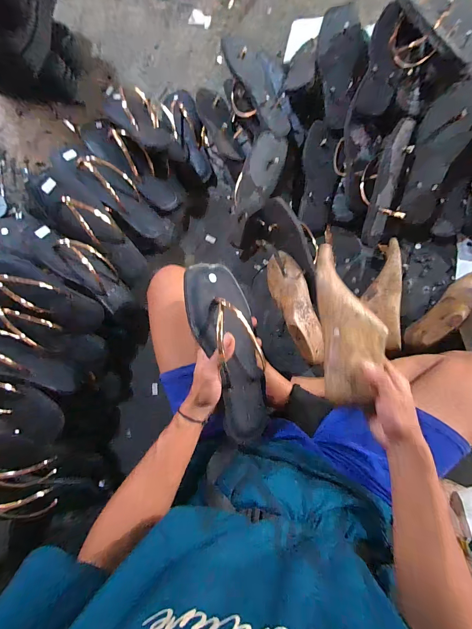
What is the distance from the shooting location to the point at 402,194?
587 mm

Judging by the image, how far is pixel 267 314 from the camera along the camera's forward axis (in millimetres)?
636

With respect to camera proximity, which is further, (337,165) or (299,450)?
(337,165)

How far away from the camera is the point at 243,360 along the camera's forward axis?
0.42m

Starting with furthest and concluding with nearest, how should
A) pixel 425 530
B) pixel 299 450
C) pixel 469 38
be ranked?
pixel 469 38 > pixel 299 450 > pixel 425 530

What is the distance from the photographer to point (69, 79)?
774 mm

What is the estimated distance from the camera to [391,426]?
367 mm

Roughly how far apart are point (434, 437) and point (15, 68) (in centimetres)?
118.9

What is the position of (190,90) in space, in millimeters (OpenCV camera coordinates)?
(-117, -577, 736)

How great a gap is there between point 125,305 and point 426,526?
1.979 feet

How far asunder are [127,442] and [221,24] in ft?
3.58

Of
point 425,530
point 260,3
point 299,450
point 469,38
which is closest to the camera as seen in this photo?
point 425,530

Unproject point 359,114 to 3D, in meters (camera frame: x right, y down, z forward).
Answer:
(0.247, -0.402, 0.574)

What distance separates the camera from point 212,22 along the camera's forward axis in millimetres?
774

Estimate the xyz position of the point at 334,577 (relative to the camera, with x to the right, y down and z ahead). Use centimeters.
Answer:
(8.8, 23.5, 25.5)

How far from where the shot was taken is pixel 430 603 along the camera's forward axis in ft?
1.05

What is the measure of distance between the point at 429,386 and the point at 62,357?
2.257ft

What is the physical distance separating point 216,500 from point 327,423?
8.72 inches

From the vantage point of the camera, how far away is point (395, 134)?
531 mm

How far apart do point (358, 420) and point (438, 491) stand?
0.14 metres

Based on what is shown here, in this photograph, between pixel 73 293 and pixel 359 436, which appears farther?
pixel 73 293

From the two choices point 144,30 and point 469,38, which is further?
point 144,30

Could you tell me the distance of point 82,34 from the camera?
802 mm
